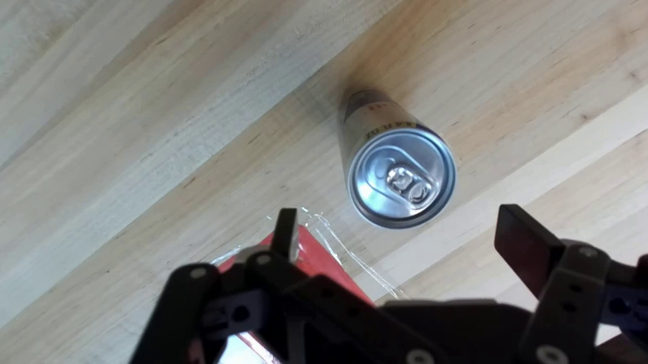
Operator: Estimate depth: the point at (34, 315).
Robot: 327 mm
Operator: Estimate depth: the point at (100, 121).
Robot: 273 mm
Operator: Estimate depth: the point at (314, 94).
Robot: 277 mm
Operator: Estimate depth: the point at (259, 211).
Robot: 305 mm
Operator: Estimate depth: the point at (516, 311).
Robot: 96 mm
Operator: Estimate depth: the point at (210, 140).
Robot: 283 mm
